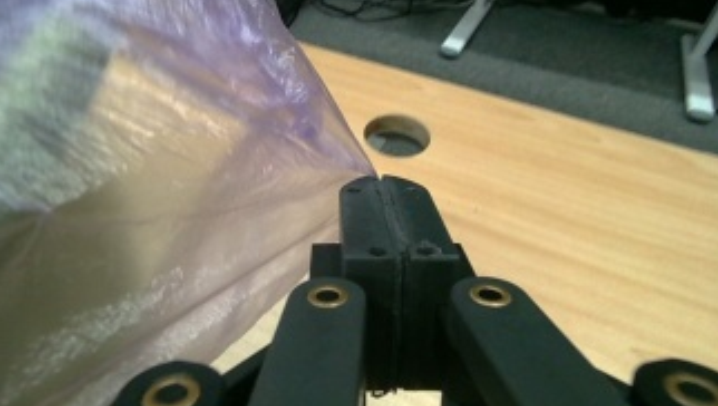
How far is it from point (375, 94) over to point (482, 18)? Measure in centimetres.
~158.8 centimetres
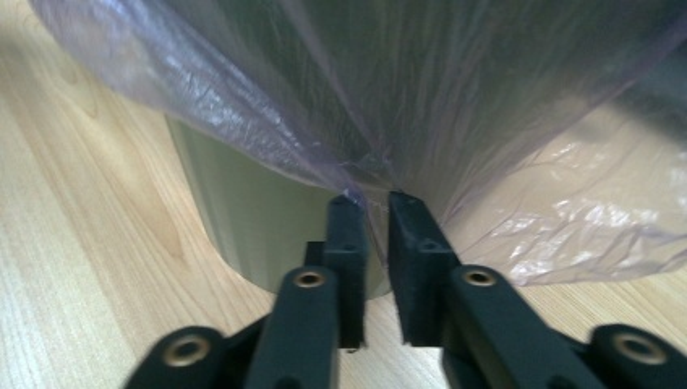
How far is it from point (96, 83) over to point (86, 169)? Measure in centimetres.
~9.9 centimetres
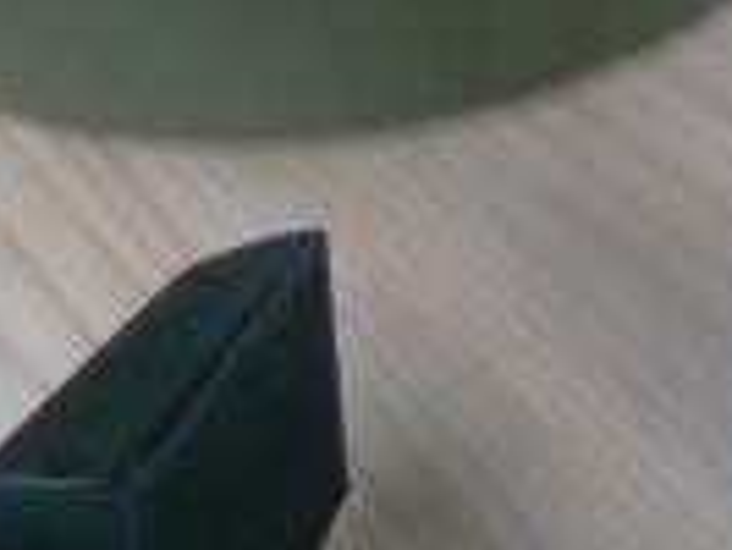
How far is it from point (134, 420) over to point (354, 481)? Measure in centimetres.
~4.6 centimetres
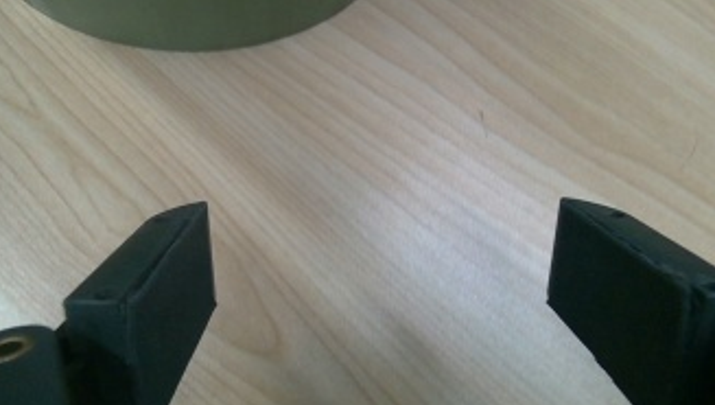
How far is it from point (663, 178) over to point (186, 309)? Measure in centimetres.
~16.2 centimetres
